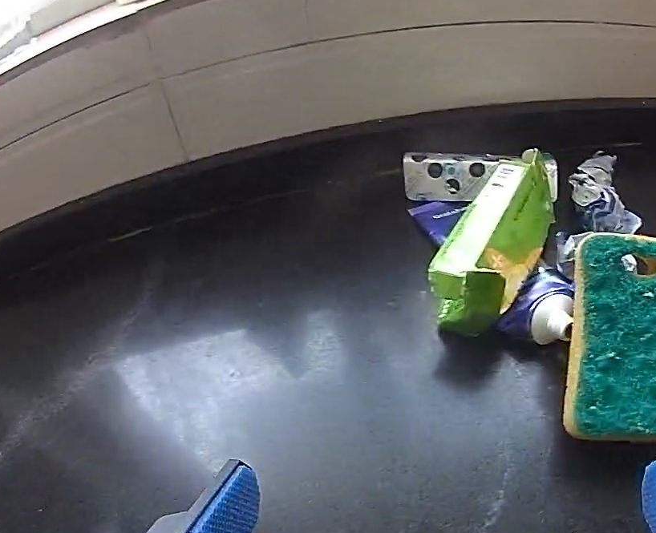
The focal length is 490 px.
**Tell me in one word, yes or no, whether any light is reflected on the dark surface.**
Yes

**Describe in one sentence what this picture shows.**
A small pile of items, including a green carton, a tube, a blister pack, crumpled wrapping and a scouring sponge, sits on a dark, shiny surface in front of a pale wall, with blue gripper tips at the bottom edge.

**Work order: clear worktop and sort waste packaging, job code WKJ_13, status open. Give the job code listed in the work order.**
WKJ_13

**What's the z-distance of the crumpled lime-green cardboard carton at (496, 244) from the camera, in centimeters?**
Approximately 24.7 cm

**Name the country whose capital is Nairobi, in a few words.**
Kenya

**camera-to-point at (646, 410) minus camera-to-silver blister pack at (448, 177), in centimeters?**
Approximately -16.8 cm

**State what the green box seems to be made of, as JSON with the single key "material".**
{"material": "cardboard"}

